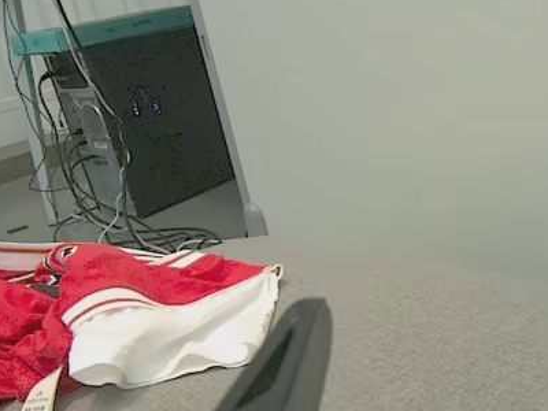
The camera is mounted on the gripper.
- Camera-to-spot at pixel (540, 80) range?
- 64.7cm
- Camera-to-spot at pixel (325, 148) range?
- 94.8cm
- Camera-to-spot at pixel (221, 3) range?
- 100.9cm
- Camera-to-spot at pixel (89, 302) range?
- 43.6cm
